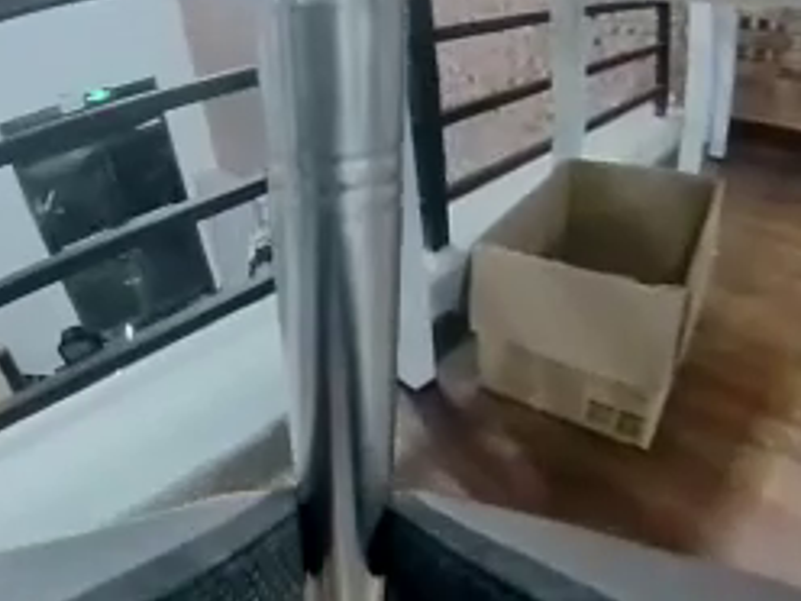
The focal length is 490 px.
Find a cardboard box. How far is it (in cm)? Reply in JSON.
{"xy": [589, 279], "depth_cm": 55.0}
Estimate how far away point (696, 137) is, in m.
1.18
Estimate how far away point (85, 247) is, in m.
0.61
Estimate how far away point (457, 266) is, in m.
1.02
